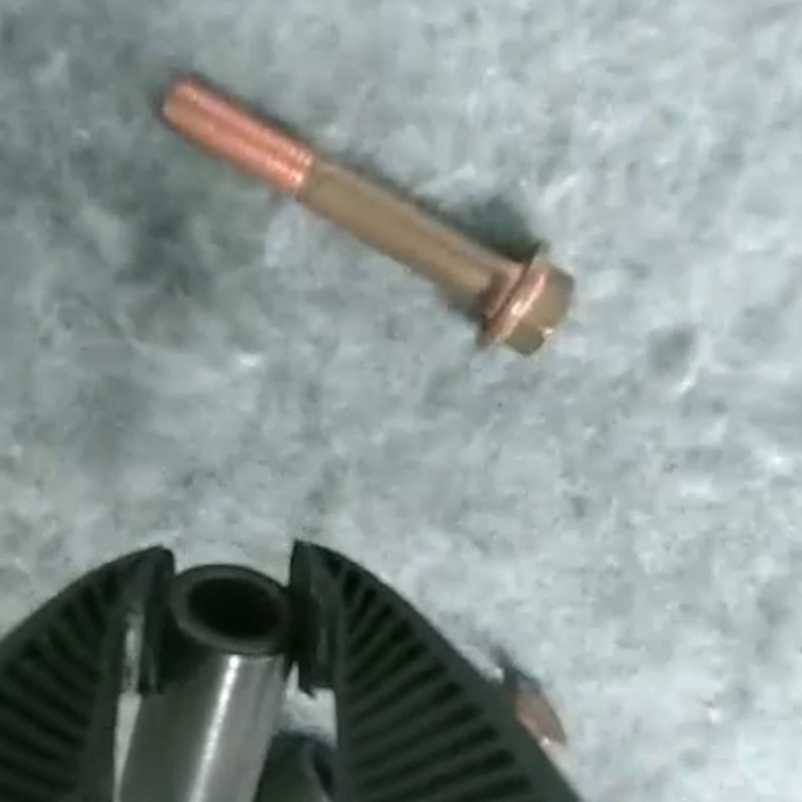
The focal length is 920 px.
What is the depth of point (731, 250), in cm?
15.5
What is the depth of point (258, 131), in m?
0.153
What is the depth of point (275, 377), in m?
0.164
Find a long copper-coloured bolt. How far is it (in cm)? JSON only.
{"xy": [367, 215], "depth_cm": 15.5}
